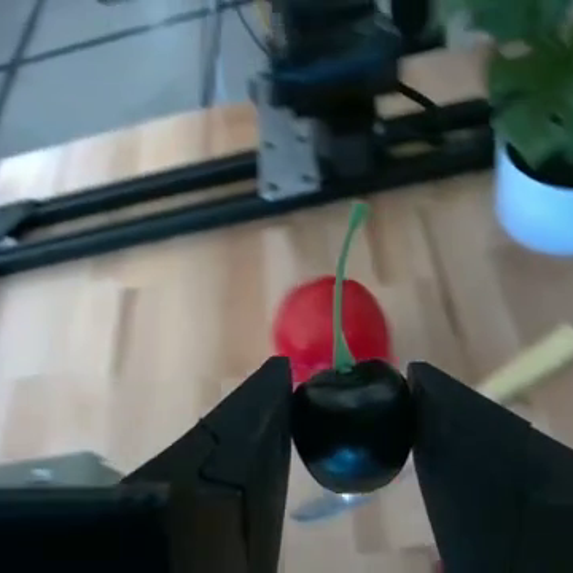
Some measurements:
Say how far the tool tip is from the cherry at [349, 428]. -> 1.8 cm
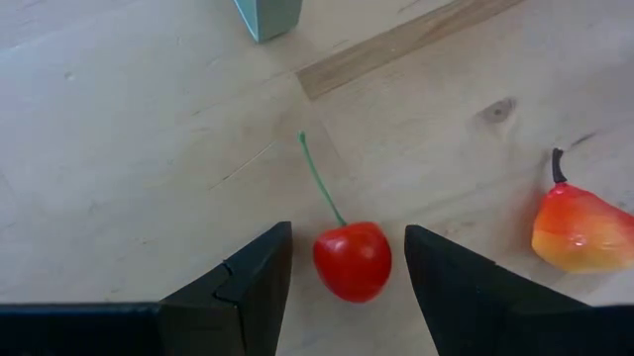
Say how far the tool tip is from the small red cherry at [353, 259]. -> 1.6 cm
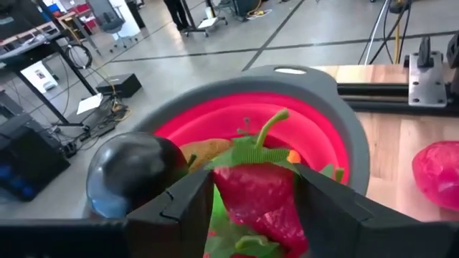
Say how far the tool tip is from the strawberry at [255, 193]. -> 1.7 cm
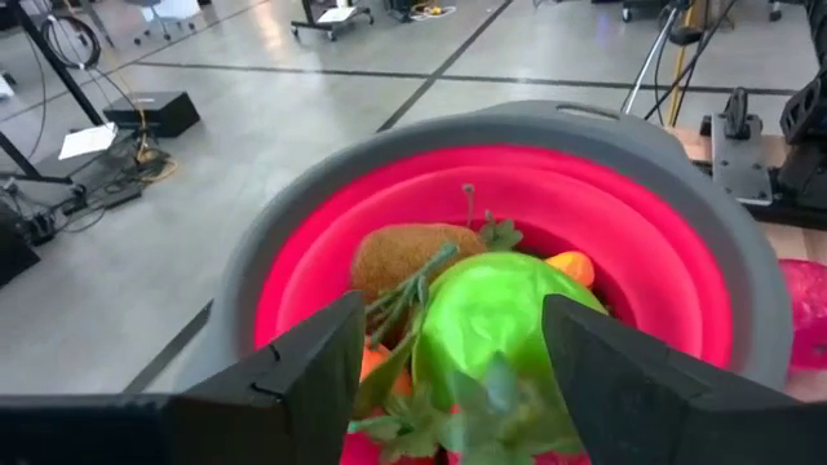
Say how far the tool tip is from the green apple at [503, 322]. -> 3.1 cm
